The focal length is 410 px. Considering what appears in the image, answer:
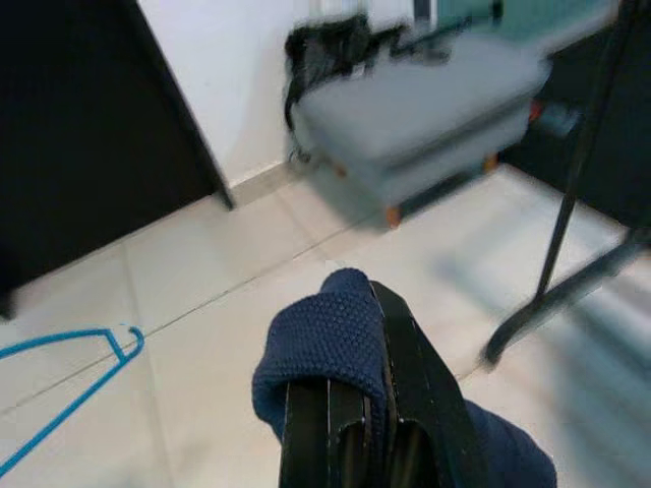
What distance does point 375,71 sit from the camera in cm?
107.4

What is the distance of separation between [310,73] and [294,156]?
0.342 metres

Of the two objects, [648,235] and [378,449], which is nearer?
[378,449]

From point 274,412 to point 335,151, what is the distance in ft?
3.445

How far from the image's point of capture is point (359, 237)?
1176mm

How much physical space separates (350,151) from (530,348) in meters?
0.572

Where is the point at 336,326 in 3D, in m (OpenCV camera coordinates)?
(0.002, 0.015, 0.073)

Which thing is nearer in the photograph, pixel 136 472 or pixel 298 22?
pixel 136 472

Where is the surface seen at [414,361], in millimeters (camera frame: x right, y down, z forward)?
(16, 21, 72)

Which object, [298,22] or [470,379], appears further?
[298,22]

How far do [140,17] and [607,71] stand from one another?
98.6 centimetres

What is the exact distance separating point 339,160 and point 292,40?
35.4 cm

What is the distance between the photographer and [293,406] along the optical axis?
0.065 m

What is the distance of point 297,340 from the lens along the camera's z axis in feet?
0.237

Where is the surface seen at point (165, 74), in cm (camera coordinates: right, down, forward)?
(-42.0, -43.4, 108.1)

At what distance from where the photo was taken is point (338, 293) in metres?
0.079

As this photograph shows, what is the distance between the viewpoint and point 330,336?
0.071m

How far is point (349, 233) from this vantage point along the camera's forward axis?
3.933 feet

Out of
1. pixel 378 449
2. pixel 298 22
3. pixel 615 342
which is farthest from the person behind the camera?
pixel 298 22

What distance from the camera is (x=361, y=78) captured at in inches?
41.85

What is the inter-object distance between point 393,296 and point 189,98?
1202 mm

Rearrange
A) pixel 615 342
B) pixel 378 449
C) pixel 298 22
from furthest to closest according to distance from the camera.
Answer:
pixel 298 22 > pixel 615 342 > pixel 378 449

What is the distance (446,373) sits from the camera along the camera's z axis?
73 millimetres
